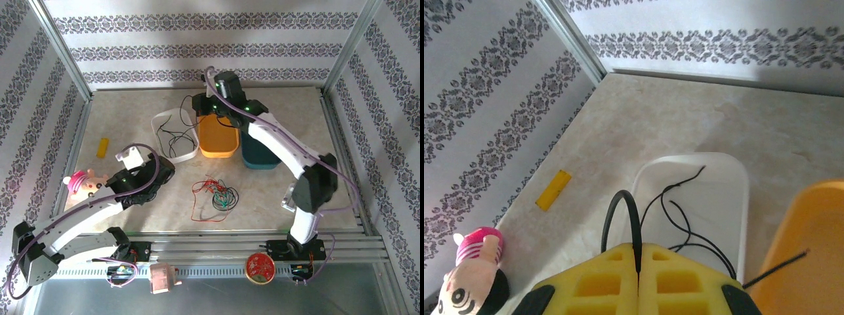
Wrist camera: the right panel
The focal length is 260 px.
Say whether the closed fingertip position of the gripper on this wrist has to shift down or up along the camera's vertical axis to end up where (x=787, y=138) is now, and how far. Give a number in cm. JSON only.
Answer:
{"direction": "up", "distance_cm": 6.8}

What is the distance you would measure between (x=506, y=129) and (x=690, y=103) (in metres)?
0.430

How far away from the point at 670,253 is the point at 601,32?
24.75 inches

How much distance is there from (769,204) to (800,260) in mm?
77

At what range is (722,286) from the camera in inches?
2.48

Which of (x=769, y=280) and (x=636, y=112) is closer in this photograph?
(x=769, y=280)

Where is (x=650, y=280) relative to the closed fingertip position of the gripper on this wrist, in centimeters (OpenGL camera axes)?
(0.4, 0.4, 2.7)

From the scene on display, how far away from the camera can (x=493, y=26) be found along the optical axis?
1.742 feet

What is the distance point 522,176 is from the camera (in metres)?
0.674

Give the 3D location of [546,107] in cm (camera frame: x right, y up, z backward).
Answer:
(-22.9, 13.8, -67.1)

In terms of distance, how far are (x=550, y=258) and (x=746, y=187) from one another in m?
0.362

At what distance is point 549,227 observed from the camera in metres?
0.512

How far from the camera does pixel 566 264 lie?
1.481ft

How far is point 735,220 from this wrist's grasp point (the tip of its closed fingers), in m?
0.305

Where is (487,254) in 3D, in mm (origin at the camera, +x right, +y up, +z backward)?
(-269, -173, -471)

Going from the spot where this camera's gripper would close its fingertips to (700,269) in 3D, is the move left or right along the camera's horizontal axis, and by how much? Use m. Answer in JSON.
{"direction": "right", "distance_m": 0.018}

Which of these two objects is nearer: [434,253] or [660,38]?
[660,38]

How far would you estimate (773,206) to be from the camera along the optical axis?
352 millimetres

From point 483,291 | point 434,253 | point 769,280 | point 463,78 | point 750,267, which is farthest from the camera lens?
point 434,253

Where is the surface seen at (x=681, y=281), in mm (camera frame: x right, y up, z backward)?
(13, -34, -71)

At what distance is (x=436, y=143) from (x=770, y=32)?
25.12 inches

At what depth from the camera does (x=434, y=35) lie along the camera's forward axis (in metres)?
0.468

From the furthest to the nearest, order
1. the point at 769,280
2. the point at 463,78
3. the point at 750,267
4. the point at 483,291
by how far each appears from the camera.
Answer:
the point at 463,78 → the point at 483,291 → the point at 750,267 → the point at 769,280

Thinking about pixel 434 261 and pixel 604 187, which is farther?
pixel 434 261

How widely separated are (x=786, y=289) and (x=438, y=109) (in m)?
0.648

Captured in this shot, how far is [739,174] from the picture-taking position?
0.334 metres

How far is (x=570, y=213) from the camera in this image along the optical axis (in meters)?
0.508
